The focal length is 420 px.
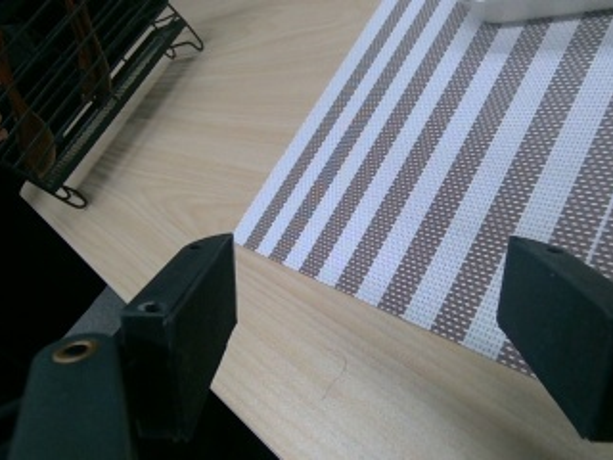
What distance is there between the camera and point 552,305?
7.8 centimetres

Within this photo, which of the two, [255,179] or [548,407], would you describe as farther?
[255,179]

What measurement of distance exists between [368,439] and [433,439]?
0.069 feet

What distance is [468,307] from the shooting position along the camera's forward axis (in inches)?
5.12

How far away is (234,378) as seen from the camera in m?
0.174

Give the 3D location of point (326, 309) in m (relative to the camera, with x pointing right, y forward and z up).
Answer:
(0.008, 0.164, -0.031)

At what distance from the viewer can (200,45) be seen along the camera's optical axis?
0.441 metres

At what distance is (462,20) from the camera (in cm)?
20.4

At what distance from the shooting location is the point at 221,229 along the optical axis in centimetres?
23.8

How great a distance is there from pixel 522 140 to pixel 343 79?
0.123 meters

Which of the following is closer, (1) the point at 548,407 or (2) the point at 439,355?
(1) the point at 548,407

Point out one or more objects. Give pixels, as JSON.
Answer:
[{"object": "basket", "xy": [56, 77]}]

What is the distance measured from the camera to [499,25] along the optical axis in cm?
18.6

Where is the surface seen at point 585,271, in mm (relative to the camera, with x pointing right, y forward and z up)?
(53, 76, -8)

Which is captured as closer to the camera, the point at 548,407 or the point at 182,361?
the point at 182,361

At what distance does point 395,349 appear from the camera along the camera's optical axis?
138mm

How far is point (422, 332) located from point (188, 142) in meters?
0.252

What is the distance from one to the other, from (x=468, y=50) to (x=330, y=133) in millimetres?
77
